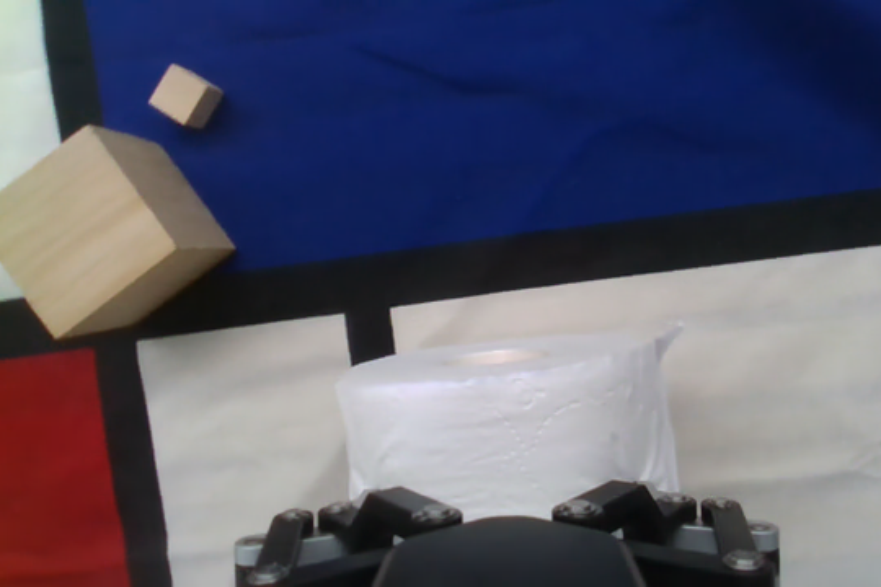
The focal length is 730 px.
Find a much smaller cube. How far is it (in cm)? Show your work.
Location: (186, 95)
Edges: (172, 120), (199, 77)
Apparent size = √((199 − 172)² + (120 − 77)²) = 51 px
Actual size ≈ 2.2 cm
Distance from the camera = focal length × actual size ÷ apparent size = 730 × 2.2 ÷ 51 = 31.5 cm
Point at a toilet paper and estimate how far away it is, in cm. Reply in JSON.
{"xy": [508, 426], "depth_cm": 21.7}
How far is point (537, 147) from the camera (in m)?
0.34
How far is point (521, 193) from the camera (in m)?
0.34
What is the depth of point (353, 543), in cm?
14.3
